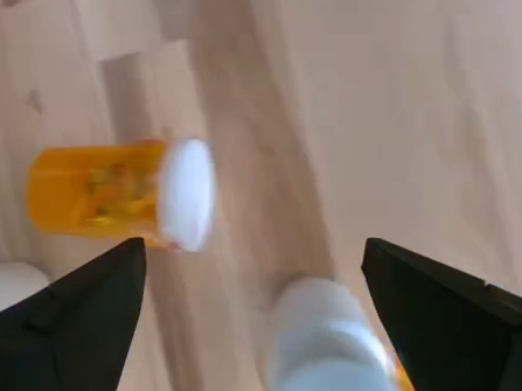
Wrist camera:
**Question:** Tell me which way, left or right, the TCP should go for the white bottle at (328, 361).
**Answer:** right

